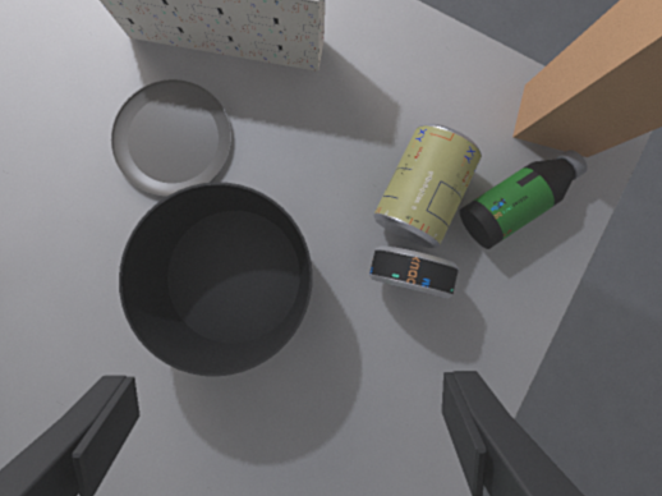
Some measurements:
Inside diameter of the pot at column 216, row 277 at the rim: 0.167 meters
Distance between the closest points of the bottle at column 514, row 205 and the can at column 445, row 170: 0.008 meters
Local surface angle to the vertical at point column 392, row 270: 52°
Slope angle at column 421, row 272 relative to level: 1°
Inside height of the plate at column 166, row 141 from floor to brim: 0.007 meters
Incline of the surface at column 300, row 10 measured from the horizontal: 90°
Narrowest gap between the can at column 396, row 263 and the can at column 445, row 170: 0.012 meters
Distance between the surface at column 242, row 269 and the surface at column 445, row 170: 0.236 meters
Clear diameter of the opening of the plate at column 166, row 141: 0.130 meters
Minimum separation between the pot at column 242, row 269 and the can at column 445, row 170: 0.078 meters
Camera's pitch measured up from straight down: 3°
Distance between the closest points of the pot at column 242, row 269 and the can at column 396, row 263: 0.059 meters
